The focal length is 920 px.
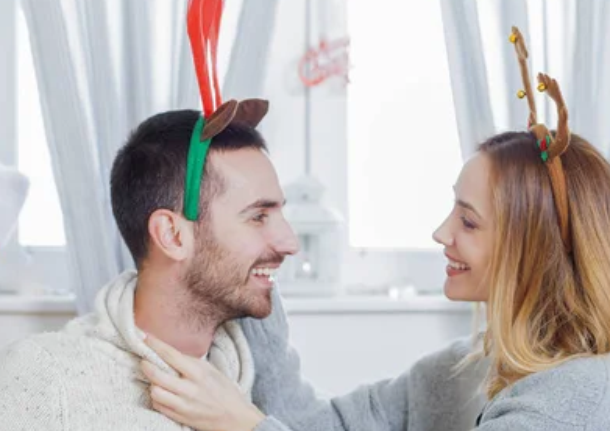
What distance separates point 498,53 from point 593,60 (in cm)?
20

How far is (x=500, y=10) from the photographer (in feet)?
6.45

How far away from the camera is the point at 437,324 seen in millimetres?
2036

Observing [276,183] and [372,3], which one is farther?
[372,3]

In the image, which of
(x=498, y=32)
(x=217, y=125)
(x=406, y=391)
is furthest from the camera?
(x=498, y=32)

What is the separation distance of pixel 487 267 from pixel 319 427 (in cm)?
41

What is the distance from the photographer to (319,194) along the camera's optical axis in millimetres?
2020

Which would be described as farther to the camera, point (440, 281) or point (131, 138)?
point (440, 281)

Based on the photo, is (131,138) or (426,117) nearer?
(131,138)

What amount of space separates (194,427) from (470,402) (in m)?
0.53

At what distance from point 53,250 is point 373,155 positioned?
0.77 metres

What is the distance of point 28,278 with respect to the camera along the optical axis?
6.57 ft

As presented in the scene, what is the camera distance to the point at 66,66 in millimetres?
1746

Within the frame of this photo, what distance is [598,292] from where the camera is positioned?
133cm

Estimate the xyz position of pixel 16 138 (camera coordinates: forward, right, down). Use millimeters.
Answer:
(2024, -632, -169)

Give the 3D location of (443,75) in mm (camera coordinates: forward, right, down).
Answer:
(2240, 335, -336)

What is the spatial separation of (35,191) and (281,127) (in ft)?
1.87

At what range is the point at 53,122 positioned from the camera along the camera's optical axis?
5.74ft

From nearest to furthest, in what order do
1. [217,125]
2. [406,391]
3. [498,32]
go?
[217,125]
[406,391]
[498,32]

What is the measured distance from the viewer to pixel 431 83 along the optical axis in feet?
7.31

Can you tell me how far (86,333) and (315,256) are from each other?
77 cm

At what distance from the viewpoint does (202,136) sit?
136cm

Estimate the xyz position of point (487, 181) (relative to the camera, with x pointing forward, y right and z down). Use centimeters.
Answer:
(143, 28, -5)
